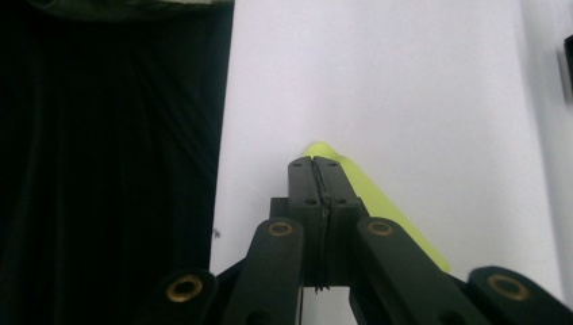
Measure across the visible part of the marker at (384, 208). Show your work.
True span ≈ 6.9 cm
Opposite edges: (312, 144), (450, 267)
Span in pixels = sqrt((450 - 312)^2 + (267 - 144)^2) = 185 px
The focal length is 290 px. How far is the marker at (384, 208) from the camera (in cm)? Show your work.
Depth = focal length * true span / span in pixels = 290 * 6.9 / 185 = 10.8 cm
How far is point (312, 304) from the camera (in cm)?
9.1
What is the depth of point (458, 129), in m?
0.117
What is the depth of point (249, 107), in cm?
12.6
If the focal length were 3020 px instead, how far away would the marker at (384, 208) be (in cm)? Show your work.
Depth = focal length * true span / span in pixels = 3020 * 6.9 / 185 = 112.6 cm
